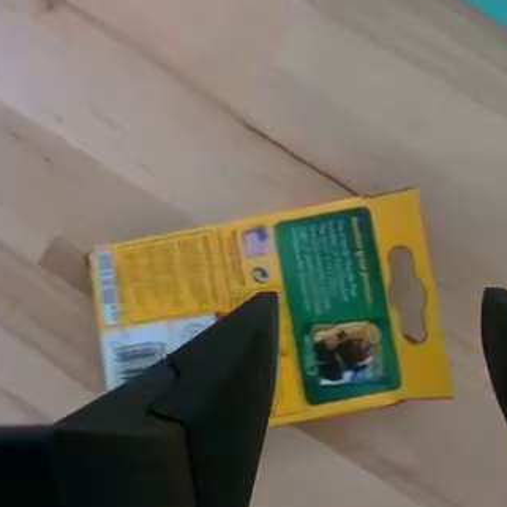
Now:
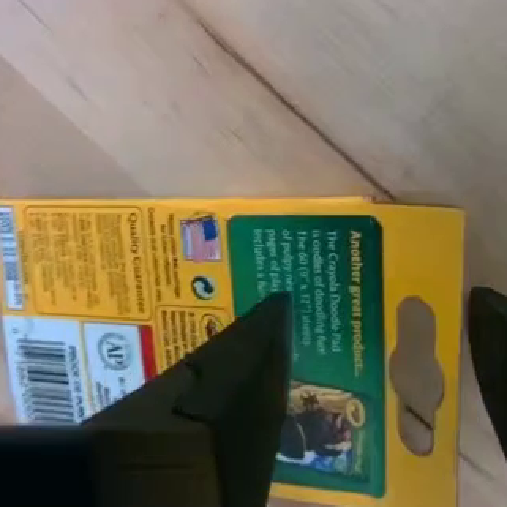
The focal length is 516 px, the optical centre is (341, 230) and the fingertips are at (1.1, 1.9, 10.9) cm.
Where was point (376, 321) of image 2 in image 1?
[375, 268]
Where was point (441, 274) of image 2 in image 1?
[411, 227]
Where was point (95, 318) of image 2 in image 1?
[180, 315]
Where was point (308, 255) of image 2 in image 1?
[327, 237]
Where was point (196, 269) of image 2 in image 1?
[254, 262]
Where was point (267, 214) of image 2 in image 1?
[299, 217]
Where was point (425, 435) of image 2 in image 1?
[420, 328]
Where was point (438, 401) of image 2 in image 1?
[424, 304]
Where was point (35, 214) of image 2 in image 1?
[129, 250]
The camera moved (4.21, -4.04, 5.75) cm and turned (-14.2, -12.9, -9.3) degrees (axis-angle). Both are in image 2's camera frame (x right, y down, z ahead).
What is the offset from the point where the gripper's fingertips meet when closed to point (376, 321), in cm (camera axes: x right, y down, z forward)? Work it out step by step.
Match in image 1: (375, 268)
Lens distortion: small
With the camera's turn undone = (375, 268) rotated by (14.2, 12.9, 9.3) degrees = (500, 153)
Shift in y = 153 − 321 = -168 px
Pixels from centre = 153 − 230 = -77 px
Depth = (focal length × move down − pixels from centre × move ahead) ÷ shift = (516 × (-4.04) − (-77) × 5.75) ÷ (-168) = (-2084.64 − (-442.75)) ÷ (-168) = -1641.89 ÷ (-168) = 9.8 cm
Right of the camera = (x − centre x) × depth ÷ focal length = (376 − 341) × 9.8 ÷ 516 = 0.7 cm
Down from the camera = (y − centre y) × depth ÷ focal length = (321 − 230) × 9.8 ÷ 516 = 1.7 cm
Offset = (right, down, depth) − fingertips = (0.7, 1.7, 9.8) − (1.1, 1.9, 10.9) = (-0.4, -0.2, -1.1) cm
Would the fingertips close on that exact spot? yes
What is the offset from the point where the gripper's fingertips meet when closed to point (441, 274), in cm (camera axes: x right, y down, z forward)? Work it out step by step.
Match in image 1: (411, 227)
Lens distortion: small
With the camera's turn undone = (411, 227) rotated by (14.2, 12.9, 9.3) degrees = (550, 115)
Shift in y = 115 − 274 = -159 px
Pixels from centre = 115 − 230 = -115 px
Depth = (focal length × move down − pixels from centre × move ahead) ÷ shift = (516 × (-4.04) − (-115) × 5.75) ÷ (-159) = (-2084.64 − (-661.25)) ÷ (-159) = -1423.39 ÷ (-159) = 9.0 cm
Right of the camera = (x − centre x) × depth ÷ focal length = (441 − 341) × 9.0 ÷ 516 = 1.7 cm
Down from the camera = (y − centre y) × depth ÷ focal length = (274 − 230) × 9.0 ÷ 516 = 0.8 cm
Offset = (right, down, depth) − fingertips = (1.7, 0.8, 9.0) − (1.1, 1.9, 10.9) = (0.6, -1.1, -1.9) cm
Would the fingertips close on that exact spot? maybe
